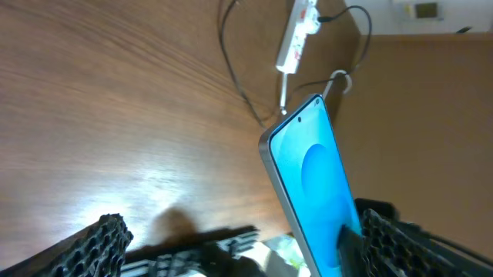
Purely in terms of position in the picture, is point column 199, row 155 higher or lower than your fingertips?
Higher.
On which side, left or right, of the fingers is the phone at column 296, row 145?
Right.
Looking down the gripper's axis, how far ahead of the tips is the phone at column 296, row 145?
2.7 inches.
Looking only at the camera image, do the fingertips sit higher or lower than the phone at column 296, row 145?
Lower.
